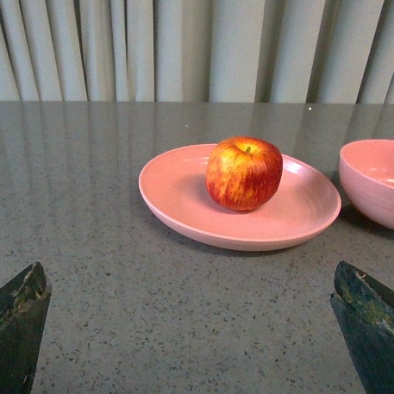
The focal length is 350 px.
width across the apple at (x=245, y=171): 6.7 cm
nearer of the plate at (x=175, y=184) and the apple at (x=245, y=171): The apple
